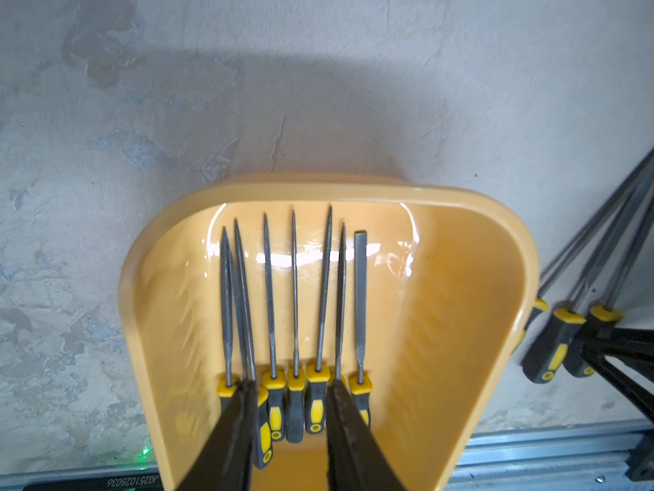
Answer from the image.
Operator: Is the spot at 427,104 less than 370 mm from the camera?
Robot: yes
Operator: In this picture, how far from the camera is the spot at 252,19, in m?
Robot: Its depth is about 0.118 m.
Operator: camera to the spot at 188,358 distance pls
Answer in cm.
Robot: It's 15.7 cm away.
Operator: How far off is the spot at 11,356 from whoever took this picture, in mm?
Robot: I'd say 166 mm.
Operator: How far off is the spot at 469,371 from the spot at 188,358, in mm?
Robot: Looks like 156 mm.
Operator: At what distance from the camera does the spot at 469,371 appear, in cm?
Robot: Its depth is about 15.2 cm.
